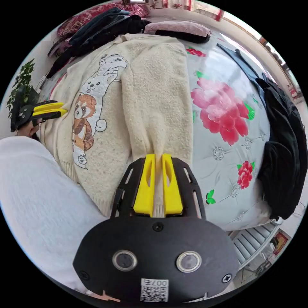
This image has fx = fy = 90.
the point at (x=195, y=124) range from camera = 172 mm
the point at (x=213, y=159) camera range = 173 mm
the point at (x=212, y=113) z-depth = 169 mm
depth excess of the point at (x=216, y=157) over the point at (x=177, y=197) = 106 mm
